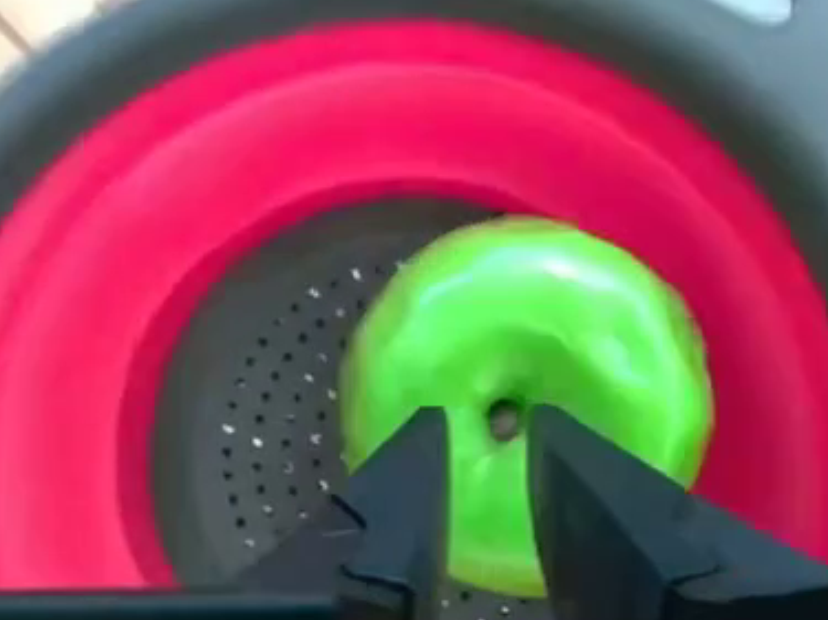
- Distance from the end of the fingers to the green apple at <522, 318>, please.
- 3.2 centimeters
